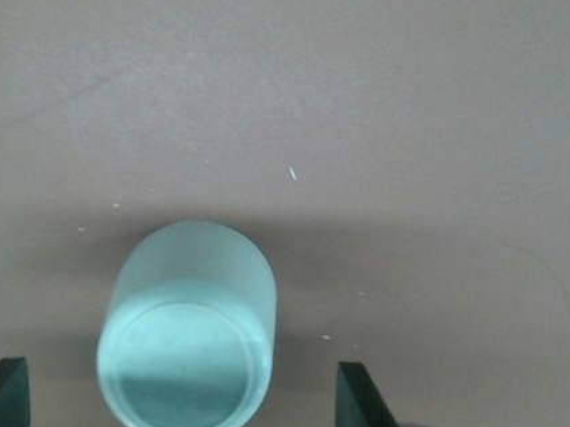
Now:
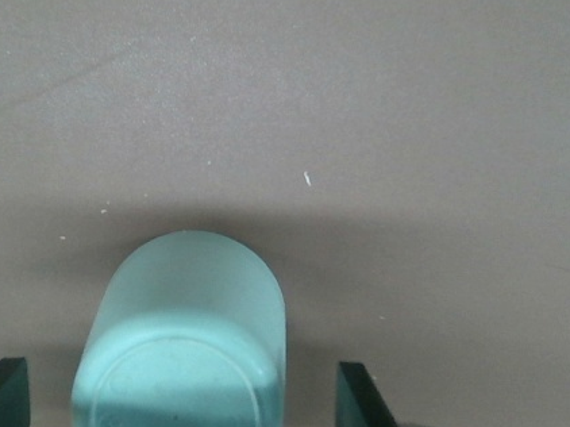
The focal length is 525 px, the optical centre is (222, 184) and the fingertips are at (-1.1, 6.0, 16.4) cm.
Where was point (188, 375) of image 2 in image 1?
[193, 334]
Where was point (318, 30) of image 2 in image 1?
[299, 44]
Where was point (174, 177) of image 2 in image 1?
[177, 174]
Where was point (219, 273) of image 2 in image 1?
[218, 252]
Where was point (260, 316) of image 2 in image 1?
[253, 289]
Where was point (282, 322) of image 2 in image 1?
[273, 299]
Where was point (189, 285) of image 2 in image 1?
[193, 261]
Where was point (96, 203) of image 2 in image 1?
[109, 198]
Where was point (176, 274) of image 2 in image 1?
[181, 253]
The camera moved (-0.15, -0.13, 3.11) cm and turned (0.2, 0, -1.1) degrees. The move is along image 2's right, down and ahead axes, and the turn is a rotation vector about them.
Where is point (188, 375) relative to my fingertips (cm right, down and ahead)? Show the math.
In image 1: (193, 334)
Lens distortion: small
Without the rotation = (193, 334) rotated by (-0.2, 0, 1.1) degrees = (190, 335)
Disparity in y = 335 - 375 = -40 px
Pixels from centre = 335 - 184 = 151 px
Depth = (focal length · move down - pixels from centre · move ahead) / disparity = (525 · (-0.13) - 151 · 3.11) / (-40) = (-68.25 - 469.61) / (-40) = -537.86 / (-40) = 13.4 cm
Right of the camera = (x - centre x) · depth / focal length = (188 - 222) · 13.4 / 525 = -0.9 cm
Down from the camera = (y - centre y) · depth / focal length = (375 - 184) · 13.4 / 525 = 4.9 cm
From the fingertips = (right, down, depth) - fingertips = (-0.9, 4.9, 13.4) - (-1.1, 6.0, 16.4) = (0.2, -1.1, -3.0) cm
If I closed now, would that point be between the fingertips? maybe
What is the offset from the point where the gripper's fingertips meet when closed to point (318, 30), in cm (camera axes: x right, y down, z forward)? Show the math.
In image 1: (299, 44)
Lens distortion: small
Without the rotation = (299, 44) rotated by (-0.2, 0, 1.1) degrees = (302, 47)
Disparity in y = 47 - 30 = 17 px
Pixels from centre = 47 - 184 = -137 px
Depth = (focal length · move down - pixels from centre · move ahead) / disparity = (525 · (-0.13) - (-137) · 3.11) / 17 = (-68.25 - (-426.07)) / 17 = 357.82 / 17 = 21.0 cm
Right of the camera = (x - centre x) · depth / focal length = (318 - 222) · 21.0 / 525 = 3.8 cm
Down from the camera = (y - centre y) · depth / focal length = (30 - 184) · 21.0 / 525 = -6.2 cm
From the fingertips = (right, down, depth) - fingertips = (3.8, -6.2, 21.0) - (-1.1, 6.0, 16.4) = (4.9, -12.2, 4.6) cm
If I closed now, would that point be between the fingertips? no
